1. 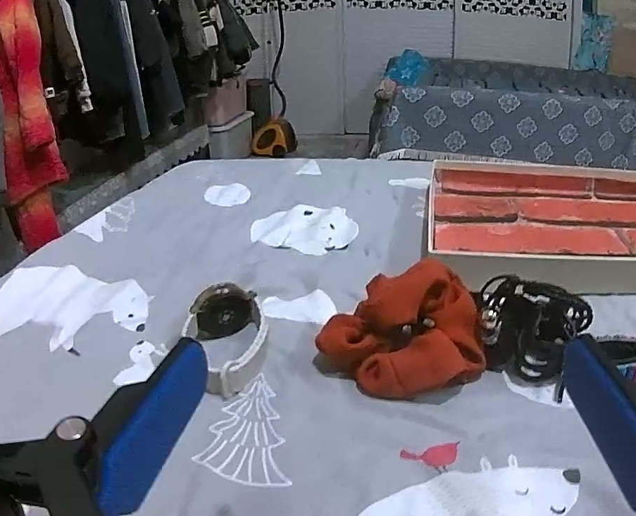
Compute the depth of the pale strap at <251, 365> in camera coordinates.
0.254 m
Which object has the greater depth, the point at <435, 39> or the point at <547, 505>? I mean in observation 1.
the point at <435, 39>
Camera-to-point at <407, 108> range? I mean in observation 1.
1.492 m
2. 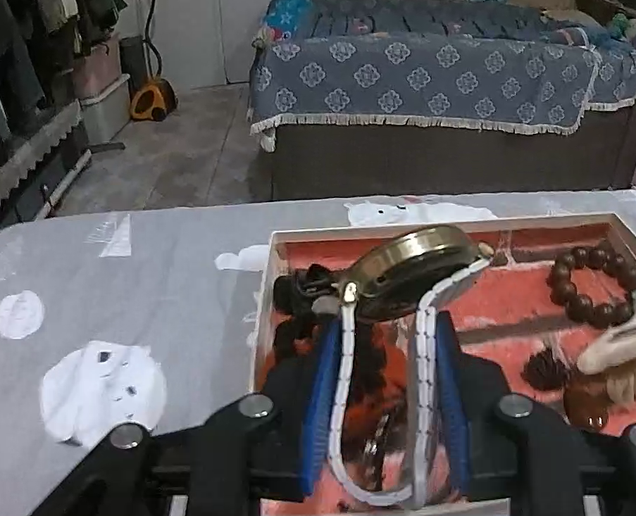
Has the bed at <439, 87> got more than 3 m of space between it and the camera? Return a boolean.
false
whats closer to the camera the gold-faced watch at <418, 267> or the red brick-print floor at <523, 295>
the gold-faced watch
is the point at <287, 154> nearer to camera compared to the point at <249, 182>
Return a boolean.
true
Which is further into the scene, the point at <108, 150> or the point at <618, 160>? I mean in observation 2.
the point at <108, 150>
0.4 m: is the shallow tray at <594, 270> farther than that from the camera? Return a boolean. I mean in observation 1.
false
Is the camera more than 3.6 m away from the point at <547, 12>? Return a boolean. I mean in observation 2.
false
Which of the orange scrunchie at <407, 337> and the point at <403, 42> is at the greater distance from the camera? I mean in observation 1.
the point at <403, 42>
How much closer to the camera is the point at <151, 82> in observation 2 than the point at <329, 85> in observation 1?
0.718 m
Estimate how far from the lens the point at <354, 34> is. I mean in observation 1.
3.176 m
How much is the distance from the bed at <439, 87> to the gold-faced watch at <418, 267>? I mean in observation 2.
1.411 m
